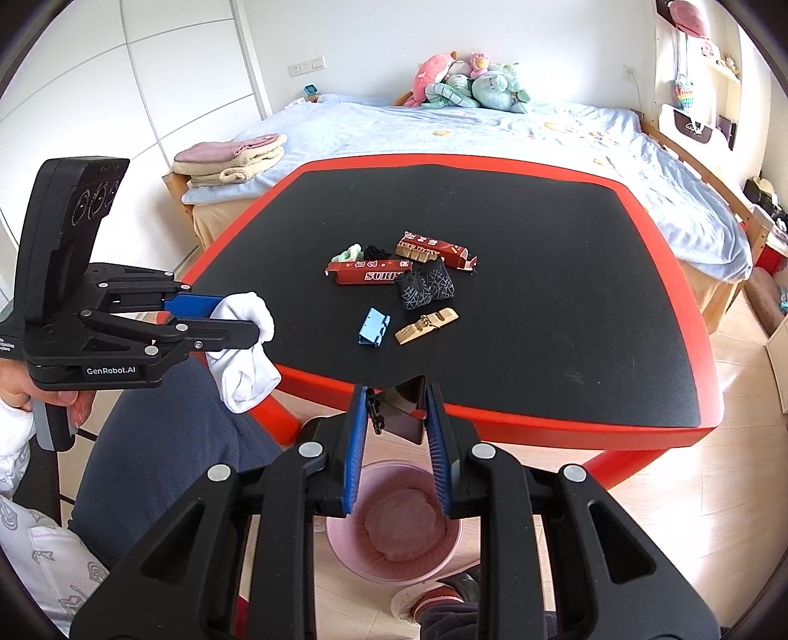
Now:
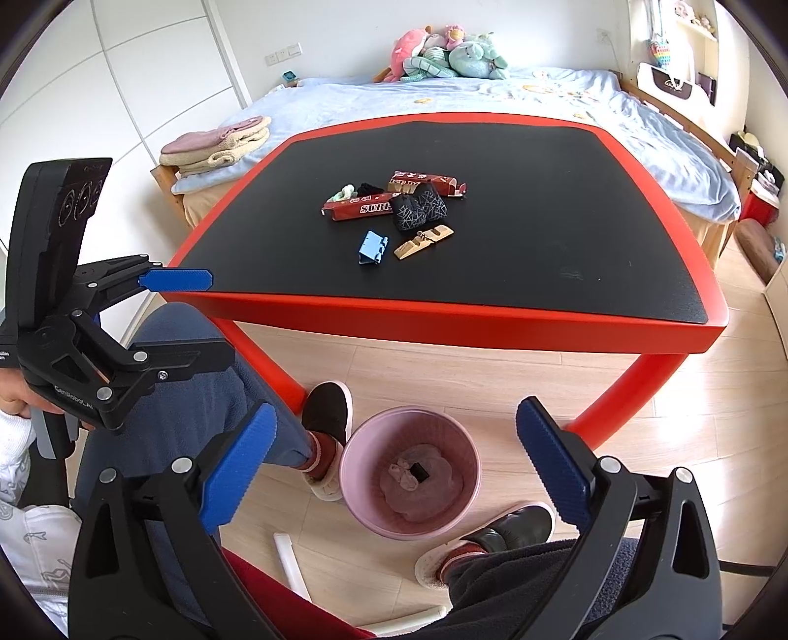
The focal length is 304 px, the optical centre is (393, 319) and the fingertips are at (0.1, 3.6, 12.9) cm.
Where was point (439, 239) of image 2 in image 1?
[443, 325]
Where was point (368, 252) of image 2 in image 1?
[368, 333]
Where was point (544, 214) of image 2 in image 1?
[554, 298]
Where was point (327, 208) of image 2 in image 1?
[331, 270]
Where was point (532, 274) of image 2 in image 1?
[532, 374]
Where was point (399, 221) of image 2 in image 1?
[403, 301]
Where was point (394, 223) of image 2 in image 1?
[398, 299]
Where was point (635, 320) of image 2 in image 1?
[629, 428]
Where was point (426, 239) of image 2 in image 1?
[429, 325]
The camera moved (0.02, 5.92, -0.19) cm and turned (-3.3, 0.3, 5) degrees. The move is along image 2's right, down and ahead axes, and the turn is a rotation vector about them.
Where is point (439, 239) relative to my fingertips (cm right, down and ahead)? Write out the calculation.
Match in image 1: (443, 325)
Lens distortion: small
With the camera's turn undone = (443, 325) rotated by (3.3, -0.3, -5) degrees = (441, 303)
Shift in y = 303 - 239 = 64 px
Pixels from centre = 303 - 319 = -16 px
Depth = (focal length * move down - pixels from centre * move ahead) / shift = (304 * 5.92 - (-16) * (-0.19)) / 64 = (1799.68 - 3.04) / 64 = 1796.64 / 64 = 28.1 cm
Right of the camera ≈ 4.4 cm
Down from the camera ≈ -7.6 cm
From the fingertips = (right, down, depth) - fingertips = (4.4, -7.6, 28.1) - (0.1, 3.6, 12.9) = (4.3, -11.2, 15.2) cm
Would the fingertips close on that exact spot? no
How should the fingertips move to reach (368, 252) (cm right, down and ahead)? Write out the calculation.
Match in image 1: (368, 333)
Lens distortion: small
With the camera's turn undone = (368, 333) rotated by (3.3, -0.3, -5) degrees = (367, 318)
Shift in y = 318 - 252 = 66 px
Pixels from centre = 318 - 319 = -1 px
Depth = (focal length * move down - pixels from centre * move ahead) / shift = (304 * 5.92 - (-1) * (-0.19)) / 66 = (1799.68 - 0.19) / 66 = 1799.49 / 66 = 27.3 cm
Right of the camera = (x - centre x) * depth / focal length = (368 - 393) * 27.3 / 304 = -2.2 cm
Down from the camera = (y - centre y) * depth / focal length = (252 - 319) * 27.3 / 304 = -6.0 cm
From the fingertips = (right, down, depth) - fingertips = (-2.2, -6.0, 27.3) - (0.1, 3.6, 12.9) = (-2.3, -9.6, 14.4) cm
Would the fingertips close on that exact spot? no
